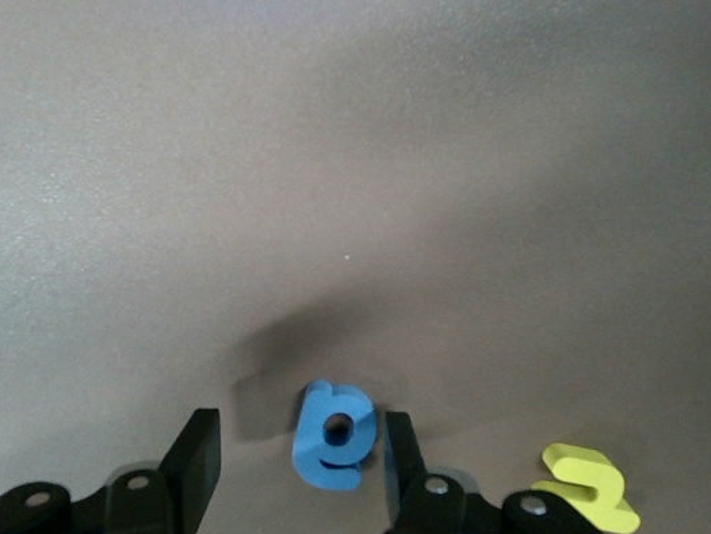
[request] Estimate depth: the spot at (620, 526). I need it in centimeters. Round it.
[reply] Approx. 17 cm
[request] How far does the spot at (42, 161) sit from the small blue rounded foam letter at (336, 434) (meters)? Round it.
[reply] Approx. 0.12 m
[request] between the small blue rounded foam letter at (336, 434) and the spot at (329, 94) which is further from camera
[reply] The small blue rounded foam letter at (336, 434)
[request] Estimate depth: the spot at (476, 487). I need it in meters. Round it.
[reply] Approx. 0.18 m
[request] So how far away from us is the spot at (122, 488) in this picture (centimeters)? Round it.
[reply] Approx. 11 cm
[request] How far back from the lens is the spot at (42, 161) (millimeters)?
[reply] Approx. 144 mm
